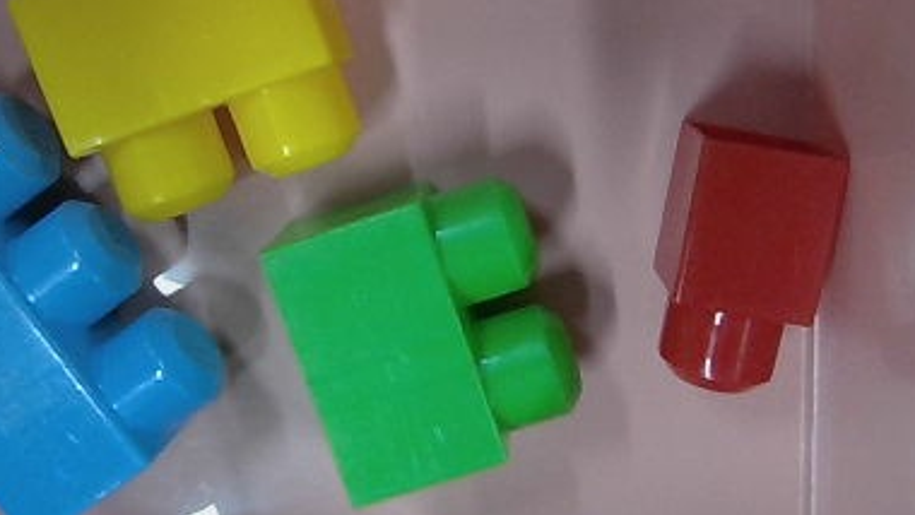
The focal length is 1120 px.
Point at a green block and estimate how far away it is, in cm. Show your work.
Location: (424, 379)
Edge pixels: (381, 199), (472, 472)
Apparent size = sqrt((472 - 381)^2 + (472 - 199)^2) = 288 px
True size: about 6.5 cm
Distance from the camera = focal length * true size / apparent size = 1120 * 6.5 / 288 = 25.3 cm
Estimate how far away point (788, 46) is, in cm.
26.0
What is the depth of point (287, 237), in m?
0.260
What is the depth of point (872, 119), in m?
0.226
